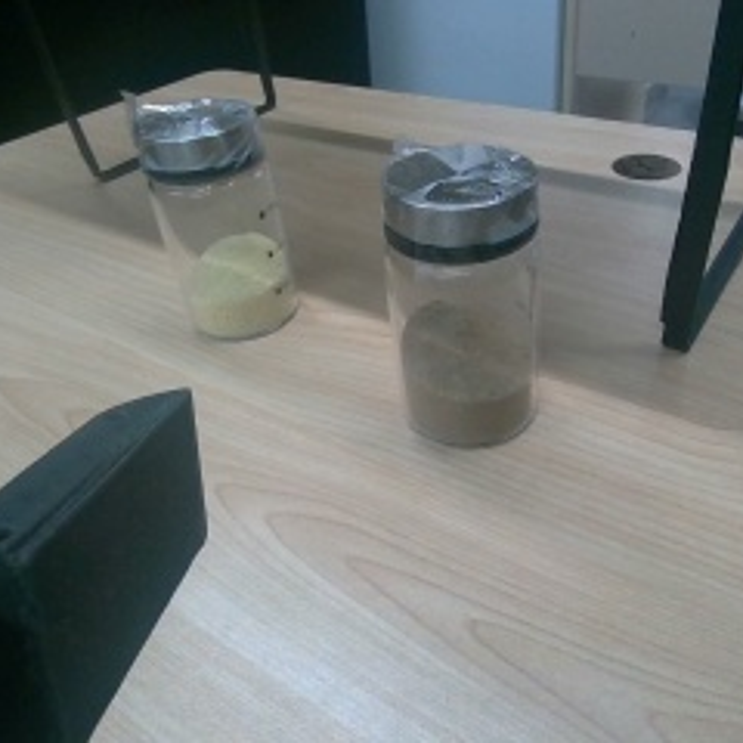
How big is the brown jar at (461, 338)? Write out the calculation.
Real size ≈ 13.7 cm
Endpoints: (461, 147), (461, 447)
Size in pixels = 447 − 147 = 300 px
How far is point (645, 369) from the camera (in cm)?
36.9
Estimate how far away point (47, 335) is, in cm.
44.1
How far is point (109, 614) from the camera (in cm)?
7.0
